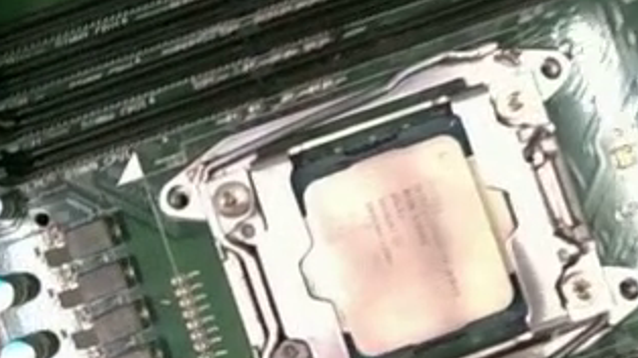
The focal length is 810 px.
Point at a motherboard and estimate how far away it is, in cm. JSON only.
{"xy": [533, 141], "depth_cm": 18.9}
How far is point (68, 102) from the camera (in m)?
0.189
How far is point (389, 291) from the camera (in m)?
0.184
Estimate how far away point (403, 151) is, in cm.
18.6
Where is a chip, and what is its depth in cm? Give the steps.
Location: (407, 257)
Endpoints: (368, 159), (431, 339)
Apparent size = sqrt((431 - 368)^2 + (339 - 159)^2) = 191 px
Physical size: about 4.3 cm
Depth = focal length * physical size / apparent size = 810 * 4.3 / 191 = 18.2 cm
